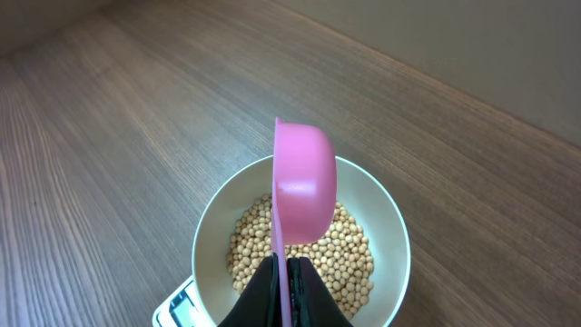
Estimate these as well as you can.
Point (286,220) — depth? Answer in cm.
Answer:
10.5 centimetres
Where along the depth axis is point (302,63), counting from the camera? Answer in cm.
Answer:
50.0 centimetres
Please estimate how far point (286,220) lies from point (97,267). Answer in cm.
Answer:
34.6 centimetres
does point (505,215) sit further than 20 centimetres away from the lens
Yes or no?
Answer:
yes
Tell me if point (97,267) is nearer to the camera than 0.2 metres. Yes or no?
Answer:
no
